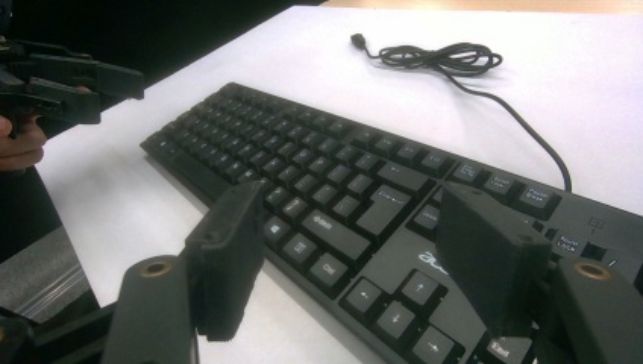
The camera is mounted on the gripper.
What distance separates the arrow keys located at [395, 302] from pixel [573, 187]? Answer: roughly 134 mm
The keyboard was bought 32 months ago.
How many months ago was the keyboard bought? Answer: The keyboard was bought 32 months ago.
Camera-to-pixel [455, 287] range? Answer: roughly 155 mm
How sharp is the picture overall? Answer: It is slightly soft and grainy, though many of the key labels can still be read.
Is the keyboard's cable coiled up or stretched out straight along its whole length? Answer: Partly coiled in a bundle
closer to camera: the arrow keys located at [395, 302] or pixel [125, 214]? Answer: the arrow keys located at [395, 302]
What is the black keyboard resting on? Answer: A white table
